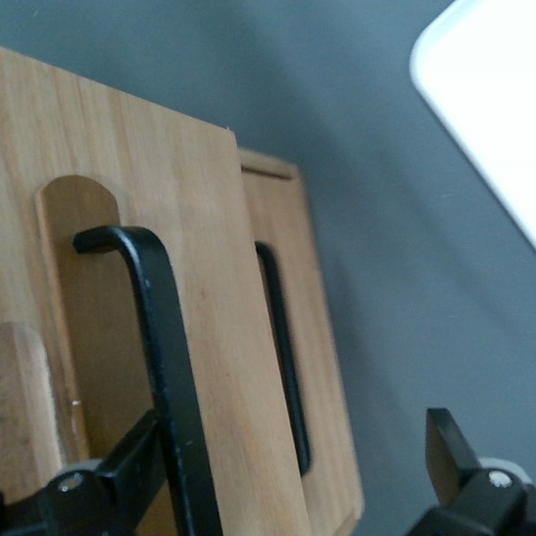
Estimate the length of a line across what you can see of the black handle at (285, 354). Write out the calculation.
Actual span ≈ 16.5 cm
Edges: (264, 242), (308, 469)
Span in pixels = √((308 - 264)² + (469 - 242)²) = 231 px
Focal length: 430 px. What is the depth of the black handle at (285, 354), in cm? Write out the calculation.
Distance = focal length · actual span / span in pixels = 430 · 16.5 / 231 = 30.7 cm
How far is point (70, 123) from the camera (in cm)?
16.3
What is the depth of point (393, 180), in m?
0.38
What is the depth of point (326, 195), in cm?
40.7
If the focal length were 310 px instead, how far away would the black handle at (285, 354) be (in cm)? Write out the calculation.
Distance = focal length · actual span / span in pixels = 310 · 16.5 / 231 = 22.1 cm
